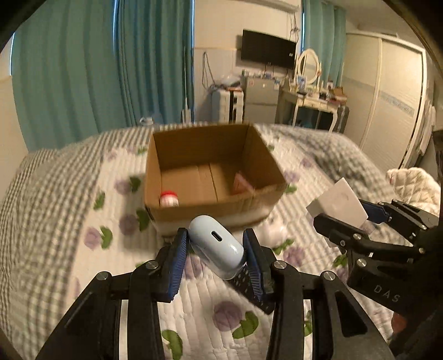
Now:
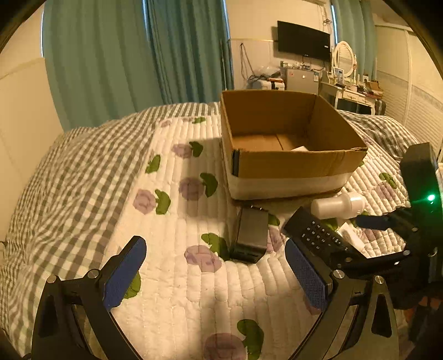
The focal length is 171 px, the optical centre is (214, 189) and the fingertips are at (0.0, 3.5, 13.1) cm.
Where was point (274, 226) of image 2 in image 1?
[196, 256]
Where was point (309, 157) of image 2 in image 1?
[216, 206]
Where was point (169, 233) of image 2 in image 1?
[111, 265]
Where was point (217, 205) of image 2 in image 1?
[149, 239]
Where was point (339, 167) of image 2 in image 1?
[252, 205]
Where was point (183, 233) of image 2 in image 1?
[122, 265]
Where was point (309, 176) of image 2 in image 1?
[222, 216]
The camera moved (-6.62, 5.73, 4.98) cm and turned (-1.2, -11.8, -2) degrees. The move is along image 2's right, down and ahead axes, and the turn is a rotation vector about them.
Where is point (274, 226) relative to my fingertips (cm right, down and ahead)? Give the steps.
Match in image 1: (196, 256)
Lens distortion: too large to triangulate
Depth: about 23.6 cm
Right of the camera: about 8.8 cm
Down from the camera: about 5.4 cm
Offset = (right, down, depth) - fingertips = (8.8, 5.4, 23.6) - (0.0, 3.5, 13.1) = (8.8, 1.9, 10.5) cm
Between the fingers? no
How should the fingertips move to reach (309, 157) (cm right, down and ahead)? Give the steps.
Match in image 1: (216, 206)
Lens distortion: too large to triangulate
Depth: about 17.7 cm
Right of the camera: about 11.3 cm
Down from the camera: about -3.8 cm
Offset = (right, down, depth) - fingertips = (11.3, -3.8, 17.7) - (0.0, 3.5, 13.1) = (11.3, -7.3, 4.6) cm
Between the fingers? no
